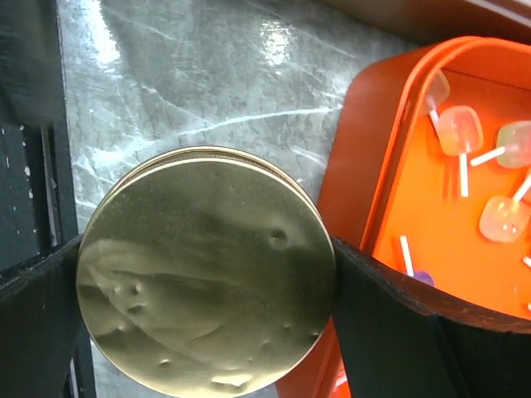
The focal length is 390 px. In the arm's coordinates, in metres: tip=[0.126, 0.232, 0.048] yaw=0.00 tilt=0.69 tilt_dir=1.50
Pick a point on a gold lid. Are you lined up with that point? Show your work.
Gold lid: pixel (205, 272)
Spot straight below the gripper: (207, 245)
Gap right in the picture: about -0.001 m
Gap up in the picture: about -0.001 m
Picture right, in the arm's axes = (cos(yaw), sin(yaw)) = (cos(0.00), sin(0.00)) = (1.000, 0.000)
Picture up, in the arm's axes = (-sin(yaw), cos(yaw)) = (0.000, 1.000)
Move = gap right * picture right + gap up * picture up = -0.001 * (1.000, 0.000) + (-0.001) * (0.000, 1.000) = (-0.001, -0.001) m
Goal = tip + move = (0.126, 0.232) + (-0.001, -0.001) = (0.125, 0.231) m
Distance to move = sqrt((-0.001)^2 + (-0.001)^2) = 0.001 m
Lined up (within 0.02 m)? 0.001 < 0.02, so yes
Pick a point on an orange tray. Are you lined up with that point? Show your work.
Orange tray: pixel (390, 171)
Spot straight below the gripper: (207, 245)
Gap right in the picture: about 0.065 m
Gap up in the picture: about 0.029 m
Picture right, in the arm's axes = (cos(yaw), sin(yaw)) = (cos(0.00), sin(0.00)) = (1.000, 0.000)
Picture up, in the arm's axes = (-sin(yaw), cos(yaw)) = (0.000, 1.000)
Move = gap right * picture right + gap up * picture up = 0.065 * (1.000, 0.000) + 0.029 * (0.000, 1.000) = (0.065, 0.029) m
Goal = tip + move = (0.126, 0.232) + (0.065, 0.029) = (0.191, 0.261) m
Distance to move = sqrt(0.065^2 + 0.029^2) = 0.071 m
Lined up (within 0.02 m)? 0.071 >= 0.02, so no
